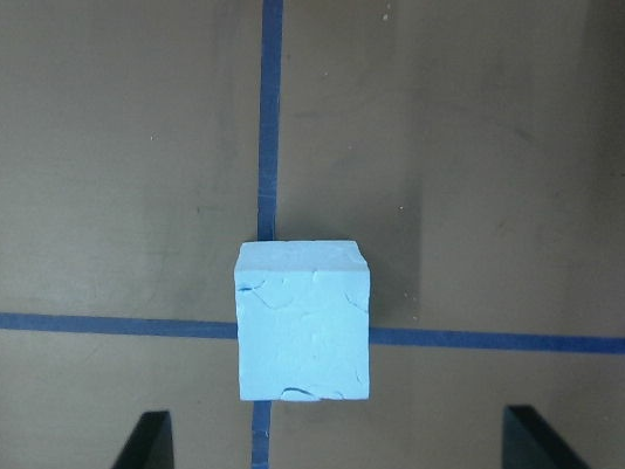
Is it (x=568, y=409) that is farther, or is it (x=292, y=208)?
(x=568, y=409)

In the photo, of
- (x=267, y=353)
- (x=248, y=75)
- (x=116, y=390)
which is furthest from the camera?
(x=116, y=390)

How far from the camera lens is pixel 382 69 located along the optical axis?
272mm

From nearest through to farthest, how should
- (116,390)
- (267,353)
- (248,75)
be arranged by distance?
1. (267,353)
2. (248,75)
3. (116,390)

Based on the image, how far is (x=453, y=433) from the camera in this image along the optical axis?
32.1cm

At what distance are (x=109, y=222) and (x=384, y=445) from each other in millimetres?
202

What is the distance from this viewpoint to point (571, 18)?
26.8cm

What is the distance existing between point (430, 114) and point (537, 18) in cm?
6.8

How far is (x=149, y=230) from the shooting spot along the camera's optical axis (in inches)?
11.41

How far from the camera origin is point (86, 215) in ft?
0.94

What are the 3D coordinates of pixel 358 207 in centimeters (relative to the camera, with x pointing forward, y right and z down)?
(28.9, 2.4, -1.4)

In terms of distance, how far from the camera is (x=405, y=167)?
0.28 metres

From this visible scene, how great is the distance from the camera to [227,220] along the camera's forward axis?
0.949 feet

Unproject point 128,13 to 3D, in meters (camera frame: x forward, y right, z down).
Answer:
(0.264, -0.091, -0.109)

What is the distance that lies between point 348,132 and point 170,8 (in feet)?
0.35

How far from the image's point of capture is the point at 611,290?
30.2 centimetres

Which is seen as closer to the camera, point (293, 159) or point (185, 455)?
point (293, 159)

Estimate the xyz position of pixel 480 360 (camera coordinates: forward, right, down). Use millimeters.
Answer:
(310, 94, 71)

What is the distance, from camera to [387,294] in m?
0.30

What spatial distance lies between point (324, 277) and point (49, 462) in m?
0.22

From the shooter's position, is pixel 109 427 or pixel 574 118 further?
pixel 109 427

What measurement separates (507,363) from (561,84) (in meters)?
0.15

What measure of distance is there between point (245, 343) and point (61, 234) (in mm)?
125
